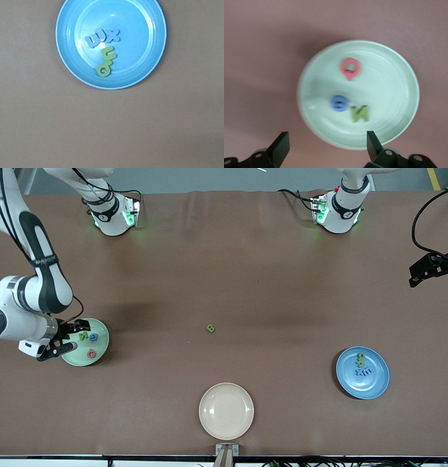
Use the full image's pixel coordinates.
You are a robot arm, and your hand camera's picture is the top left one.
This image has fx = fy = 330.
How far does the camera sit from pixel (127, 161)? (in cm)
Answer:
About 62.4 centimeters
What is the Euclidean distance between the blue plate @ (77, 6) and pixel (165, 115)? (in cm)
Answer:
About 25.8 centimeters
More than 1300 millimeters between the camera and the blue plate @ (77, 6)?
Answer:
No
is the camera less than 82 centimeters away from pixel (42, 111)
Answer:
Yes
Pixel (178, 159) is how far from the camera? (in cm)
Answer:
About 61.7 centimeters
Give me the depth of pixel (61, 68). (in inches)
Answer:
About 24.6 inches
